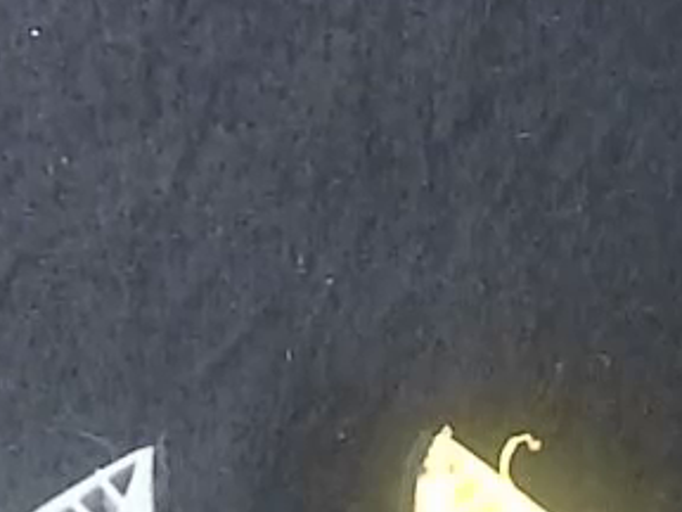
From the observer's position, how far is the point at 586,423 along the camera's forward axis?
5.97 inches

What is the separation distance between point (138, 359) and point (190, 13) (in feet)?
0.176

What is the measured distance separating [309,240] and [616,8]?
0.057 m

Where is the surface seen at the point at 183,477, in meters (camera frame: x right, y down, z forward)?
(-0.022, 0.031, 0.151)

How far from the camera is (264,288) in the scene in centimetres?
15.7

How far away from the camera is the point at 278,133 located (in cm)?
16.2

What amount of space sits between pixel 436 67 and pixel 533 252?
0.031m

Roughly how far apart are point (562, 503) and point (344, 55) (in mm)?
72

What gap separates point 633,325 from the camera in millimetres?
155

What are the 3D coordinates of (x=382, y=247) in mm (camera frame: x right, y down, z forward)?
(6, -1, 158)

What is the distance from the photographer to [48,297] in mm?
157

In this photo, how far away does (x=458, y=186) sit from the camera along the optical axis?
16.0 cm

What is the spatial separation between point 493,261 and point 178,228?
0.046 m

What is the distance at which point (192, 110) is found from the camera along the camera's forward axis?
163 millimetres

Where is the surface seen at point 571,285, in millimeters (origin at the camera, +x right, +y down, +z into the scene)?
(33, 4, 156)

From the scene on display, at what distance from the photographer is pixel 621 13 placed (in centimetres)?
16.5

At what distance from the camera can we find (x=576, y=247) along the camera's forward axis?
0.517ft
